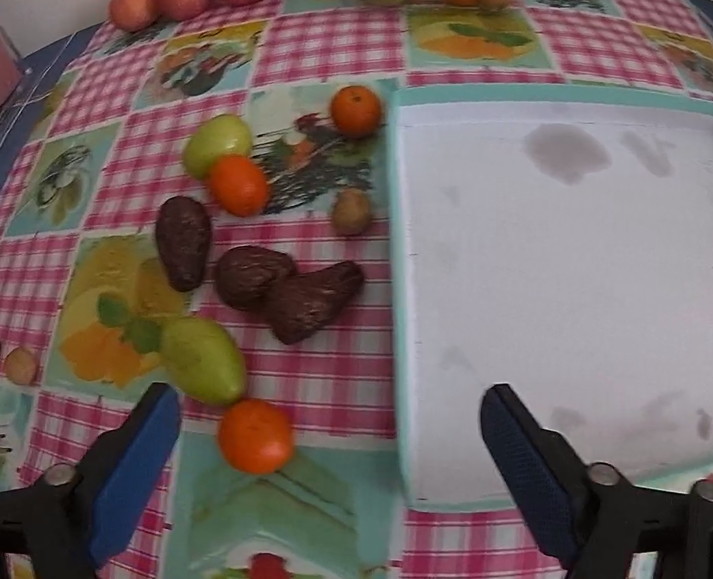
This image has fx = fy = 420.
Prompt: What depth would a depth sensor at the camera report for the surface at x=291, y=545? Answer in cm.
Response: around 17.7 centimeters

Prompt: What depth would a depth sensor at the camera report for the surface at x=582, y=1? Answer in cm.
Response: around 32.0 centimeters

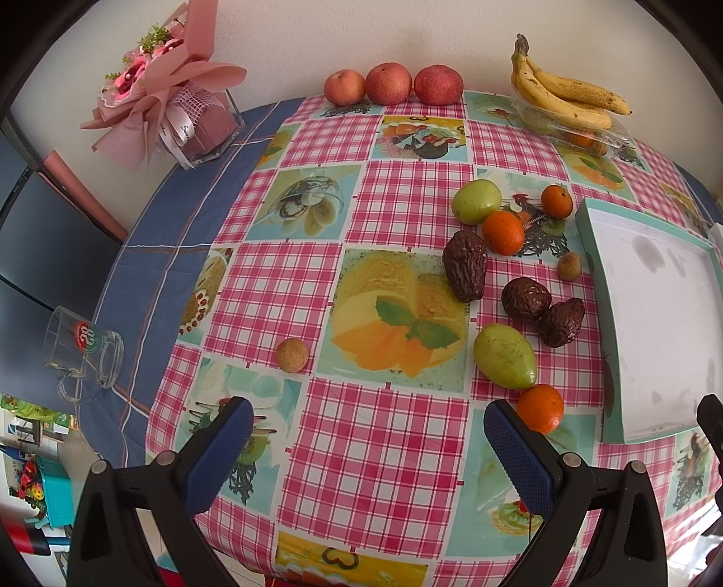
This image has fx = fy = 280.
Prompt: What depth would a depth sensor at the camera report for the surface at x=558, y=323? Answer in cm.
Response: around 16.5 centimeters

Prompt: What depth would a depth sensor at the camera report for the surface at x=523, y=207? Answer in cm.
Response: around 24.1 centimeters

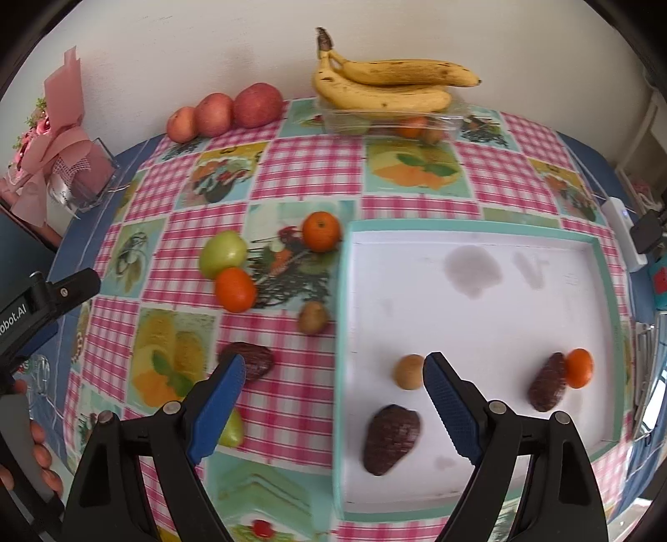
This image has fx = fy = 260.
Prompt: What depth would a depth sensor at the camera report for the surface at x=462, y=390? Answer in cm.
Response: around 7.8 centimeters

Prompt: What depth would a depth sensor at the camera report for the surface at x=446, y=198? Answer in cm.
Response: around 23.4 centimeters

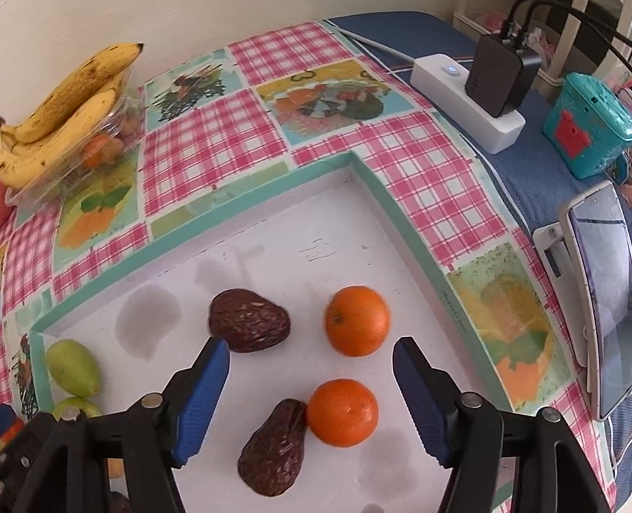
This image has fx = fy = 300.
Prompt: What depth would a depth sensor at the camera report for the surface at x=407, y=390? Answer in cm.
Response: around 9.1 centimeters

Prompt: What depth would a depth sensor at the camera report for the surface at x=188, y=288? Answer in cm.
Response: around 18.6 centimeters

